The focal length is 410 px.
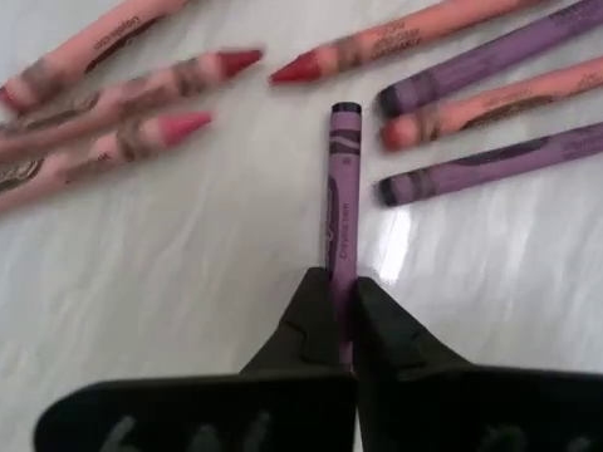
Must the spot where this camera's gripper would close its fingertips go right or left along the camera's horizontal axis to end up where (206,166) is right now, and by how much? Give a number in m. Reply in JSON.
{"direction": "left", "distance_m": 0.034}

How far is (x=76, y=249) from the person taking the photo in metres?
0.101

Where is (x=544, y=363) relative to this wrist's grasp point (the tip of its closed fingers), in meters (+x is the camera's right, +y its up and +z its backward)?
(0.056, -0.018, 0.000)

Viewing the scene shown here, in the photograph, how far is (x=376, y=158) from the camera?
0.107m

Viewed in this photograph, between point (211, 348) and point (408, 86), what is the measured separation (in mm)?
83

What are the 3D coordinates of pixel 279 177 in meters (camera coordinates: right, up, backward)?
(-0.006, 0.012, -0.104)

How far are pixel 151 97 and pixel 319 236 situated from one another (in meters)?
0.054

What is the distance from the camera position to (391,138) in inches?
4.07

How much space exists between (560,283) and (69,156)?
0.129 meters

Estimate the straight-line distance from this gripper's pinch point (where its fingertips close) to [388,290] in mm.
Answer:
13

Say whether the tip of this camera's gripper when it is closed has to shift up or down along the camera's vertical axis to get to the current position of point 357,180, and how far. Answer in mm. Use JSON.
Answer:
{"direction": "up", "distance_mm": 31}

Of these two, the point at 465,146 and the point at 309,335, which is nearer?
the point at 309,335

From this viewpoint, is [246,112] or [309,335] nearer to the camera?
[309,335]

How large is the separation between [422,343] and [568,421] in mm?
32

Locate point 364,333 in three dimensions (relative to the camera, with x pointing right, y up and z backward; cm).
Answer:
(1.2, -2.1, -7.9)

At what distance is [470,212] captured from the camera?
0.344 feet

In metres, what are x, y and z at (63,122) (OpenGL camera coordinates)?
(-0.057, 0.025, -0.096)

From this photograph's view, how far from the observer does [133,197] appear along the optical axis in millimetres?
102

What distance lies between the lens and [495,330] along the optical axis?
0.349 ft

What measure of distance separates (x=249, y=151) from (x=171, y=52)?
3.2cm

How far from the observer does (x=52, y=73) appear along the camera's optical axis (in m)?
0.095

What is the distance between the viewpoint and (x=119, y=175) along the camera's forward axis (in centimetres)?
10.1

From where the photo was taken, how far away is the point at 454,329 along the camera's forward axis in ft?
0.349

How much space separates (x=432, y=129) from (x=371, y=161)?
0.056 feet

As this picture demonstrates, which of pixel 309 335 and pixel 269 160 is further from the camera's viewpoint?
pixel 269 160
